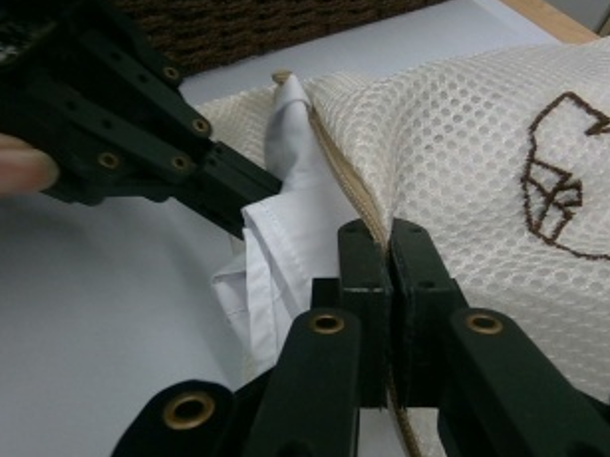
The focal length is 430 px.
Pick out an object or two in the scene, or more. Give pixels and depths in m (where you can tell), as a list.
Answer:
- mesh bag (475, 157)
- garment (283, 217): 0.125 m

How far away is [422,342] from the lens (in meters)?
0.077

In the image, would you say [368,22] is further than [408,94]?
Yes

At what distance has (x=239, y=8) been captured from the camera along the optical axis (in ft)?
0.880

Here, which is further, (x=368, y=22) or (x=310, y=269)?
(x=368, y=22)

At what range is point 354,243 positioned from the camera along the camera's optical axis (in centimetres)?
9.5

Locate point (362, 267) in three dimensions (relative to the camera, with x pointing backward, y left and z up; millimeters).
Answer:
(-85, -12, -8)

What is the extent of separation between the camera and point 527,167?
0.143 m

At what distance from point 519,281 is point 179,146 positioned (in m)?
0.125

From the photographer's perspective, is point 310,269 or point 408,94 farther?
point 408,94

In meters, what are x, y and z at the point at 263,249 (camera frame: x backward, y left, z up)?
(-0.122, 0.011, -0.006)

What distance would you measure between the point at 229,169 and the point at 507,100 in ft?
0.339

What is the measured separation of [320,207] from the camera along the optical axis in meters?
0.128

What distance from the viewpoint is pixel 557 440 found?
46 mm

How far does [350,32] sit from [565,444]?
333 millimetres

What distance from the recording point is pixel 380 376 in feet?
0.259

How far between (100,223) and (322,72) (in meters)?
0.172

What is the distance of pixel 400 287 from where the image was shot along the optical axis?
82 mm
